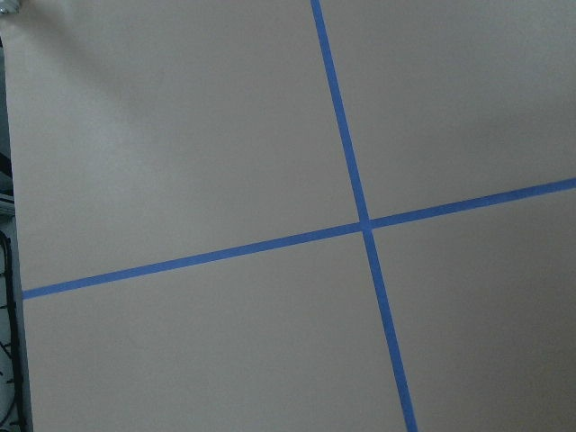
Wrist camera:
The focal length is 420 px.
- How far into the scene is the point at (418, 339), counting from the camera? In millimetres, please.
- I'd say 412 millimetres.
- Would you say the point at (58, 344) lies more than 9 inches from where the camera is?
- Yes.
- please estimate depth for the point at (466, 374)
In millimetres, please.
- Around 400 millimetres.
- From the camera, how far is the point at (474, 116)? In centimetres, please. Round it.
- Close to 43 centimetres.
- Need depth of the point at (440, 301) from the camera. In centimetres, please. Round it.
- Its depth is about 41 centimetres.
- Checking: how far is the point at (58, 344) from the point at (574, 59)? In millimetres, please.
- My estimate is 632 millimetres.
